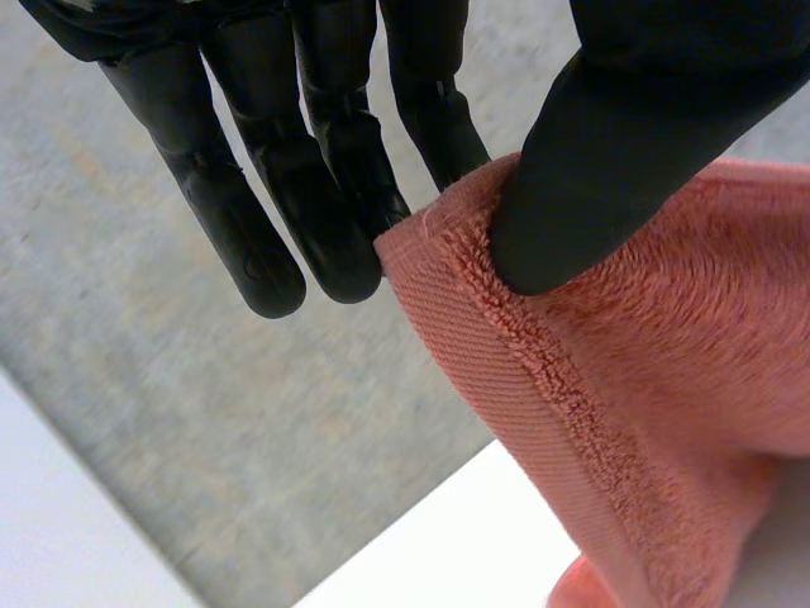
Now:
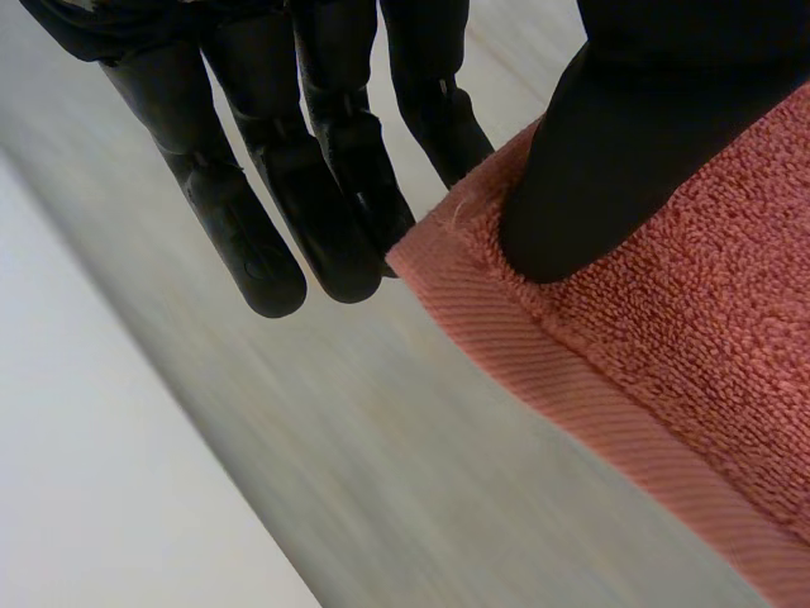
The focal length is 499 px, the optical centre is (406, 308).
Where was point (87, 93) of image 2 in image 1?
out of view
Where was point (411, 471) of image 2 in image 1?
[189, 375]
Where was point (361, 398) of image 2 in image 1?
[146, 309]
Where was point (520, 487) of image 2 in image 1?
[283, 391]
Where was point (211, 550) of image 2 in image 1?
out of view
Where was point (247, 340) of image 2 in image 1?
[31, 247]
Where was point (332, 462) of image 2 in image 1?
[114, 365]
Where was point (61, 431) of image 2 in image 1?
out of view
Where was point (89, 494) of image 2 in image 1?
out of view
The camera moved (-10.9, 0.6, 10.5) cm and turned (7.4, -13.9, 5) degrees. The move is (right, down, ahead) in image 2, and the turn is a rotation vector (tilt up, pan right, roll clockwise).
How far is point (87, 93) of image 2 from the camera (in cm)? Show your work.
Same point in image 1: out of view, so can't triangulate
Estimated depth ≈ 61.4 cm
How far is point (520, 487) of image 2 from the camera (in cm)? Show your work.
Same point in image 1: (283, 391)
Lens distortion: small
Without the rotation = (283, 391) rotated by (-7.4, 13.9, -5) degrees = (415, 461)
Shift in x = 415 - 520 = -105 px
Pixels from centre = 415 - 406 = 9 px
Depth = (focal length × move right - pixels from centre × move ahead) / shift = (499 × (-10.9) - 9 × 10.5) / (-105) = (-5439.1 - 94.5) / (-105) = -5533.6 / (-105) = 52.7 cm
